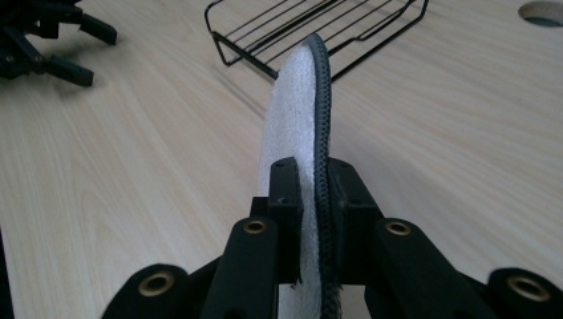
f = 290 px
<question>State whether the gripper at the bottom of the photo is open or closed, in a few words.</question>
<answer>Closed on an object.</answer>
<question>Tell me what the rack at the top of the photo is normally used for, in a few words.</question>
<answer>Holding or drying items.</answer>
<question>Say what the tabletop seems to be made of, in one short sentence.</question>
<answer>The tabletop seems to be made of light wood or a wood-look laminate.</answer>
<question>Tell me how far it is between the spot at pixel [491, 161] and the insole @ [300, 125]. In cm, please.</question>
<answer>16.9 cm</answer>
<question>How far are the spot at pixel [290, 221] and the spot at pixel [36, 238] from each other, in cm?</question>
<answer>25.8 cm</answer>
